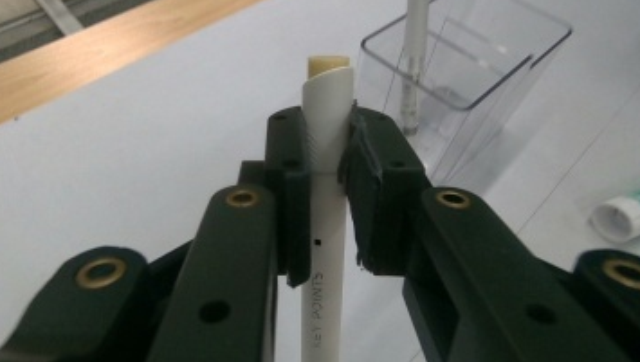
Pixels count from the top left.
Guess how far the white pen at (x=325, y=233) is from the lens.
Somewhere near 11.5 centimeters.
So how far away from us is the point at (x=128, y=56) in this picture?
The point at (x=128, y=56) sits about 34.5 centimeters away.
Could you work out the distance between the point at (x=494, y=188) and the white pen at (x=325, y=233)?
Best guess: 19.5 centimeters.
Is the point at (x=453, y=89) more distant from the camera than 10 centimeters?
Yes.
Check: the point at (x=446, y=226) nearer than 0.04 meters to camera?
No.
